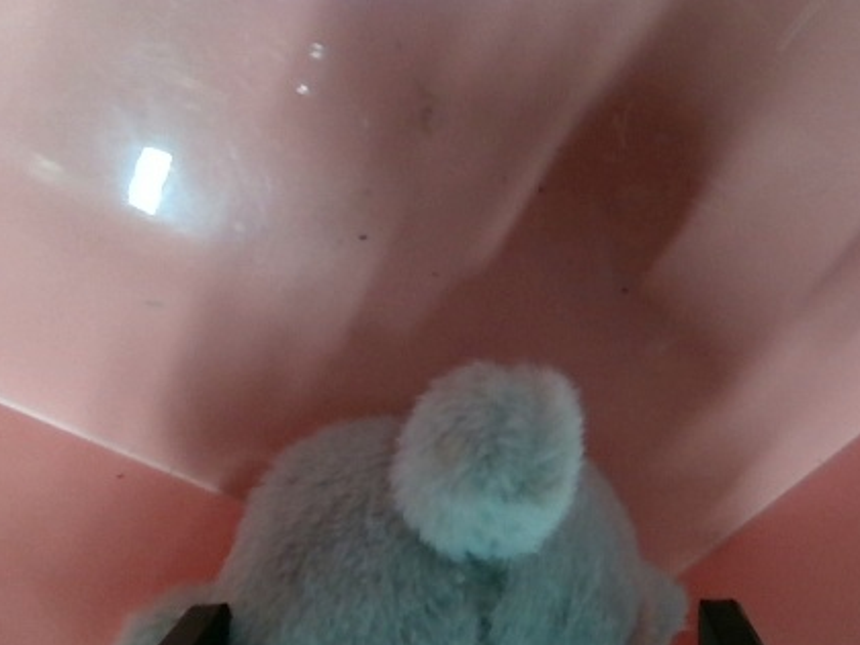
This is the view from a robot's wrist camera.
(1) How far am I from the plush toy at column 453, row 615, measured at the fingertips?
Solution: 2.9 centimeters from the fingertips.
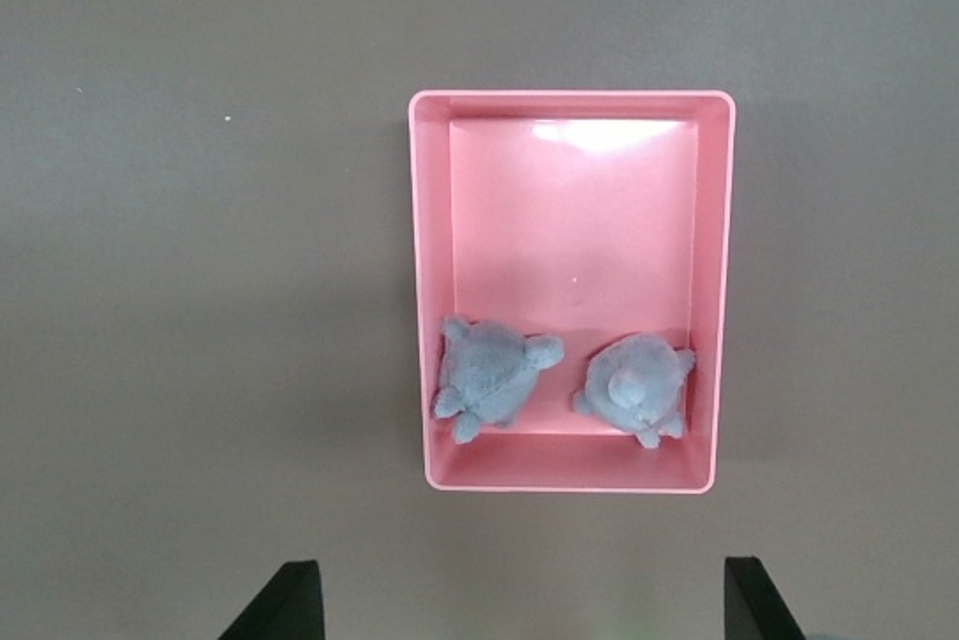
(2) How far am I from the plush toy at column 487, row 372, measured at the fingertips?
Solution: 41.8 centimeters from the fingertips.
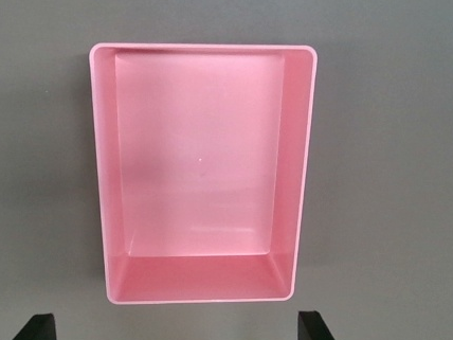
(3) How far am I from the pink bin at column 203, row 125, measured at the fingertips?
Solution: 41.2 centimeters from the fingertips.
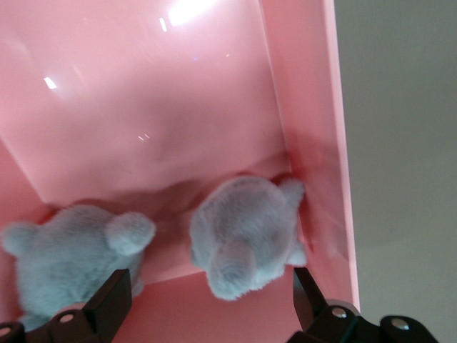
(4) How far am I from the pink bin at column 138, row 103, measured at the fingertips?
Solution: 13.8 centimeters from the fingertips.
